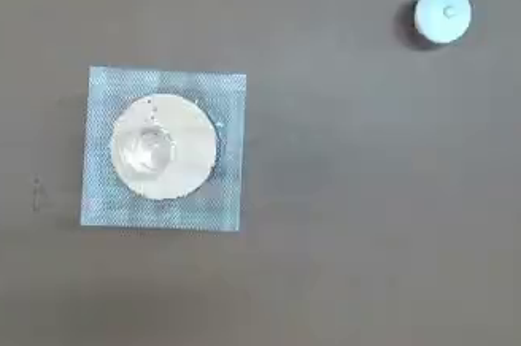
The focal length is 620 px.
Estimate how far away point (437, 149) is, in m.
0.60
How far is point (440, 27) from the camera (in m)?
0.57
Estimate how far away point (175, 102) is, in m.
0.48
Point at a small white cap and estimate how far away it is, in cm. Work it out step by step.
Location: (442, 15)
Edge pixels: (415, 15), (470, 15)
Size in pixels = 470 − 415 = 55 px
Physical size ≈ 5.1 cm
Distance from the camera = focal length × physical size ÷ size in pixels = 620 × 5.1 ÷ 55 = 57.5 cm
